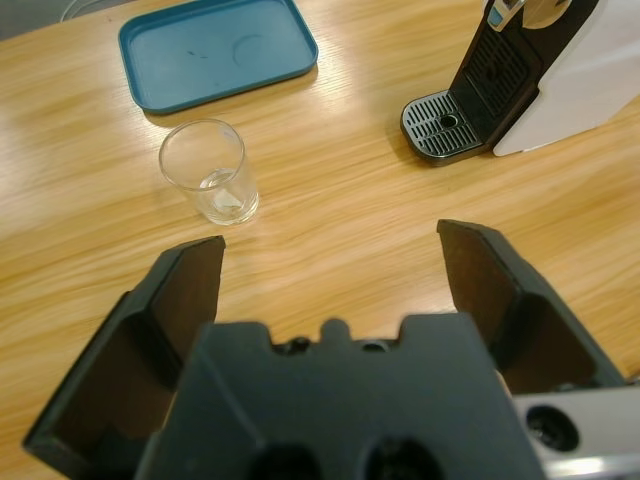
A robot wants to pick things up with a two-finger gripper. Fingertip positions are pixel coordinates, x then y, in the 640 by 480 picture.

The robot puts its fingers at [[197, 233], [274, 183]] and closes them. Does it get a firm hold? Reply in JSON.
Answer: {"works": false, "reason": "slips"}

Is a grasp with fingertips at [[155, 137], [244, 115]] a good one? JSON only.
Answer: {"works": false, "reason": "misses"}

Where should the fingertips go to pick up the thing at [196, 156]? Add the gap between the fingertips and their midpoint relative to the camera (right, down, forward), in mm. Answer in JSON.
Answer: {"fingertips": [[166, 188], [251, 147]], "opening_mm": 90, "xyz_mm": [-112, -89, 286]}

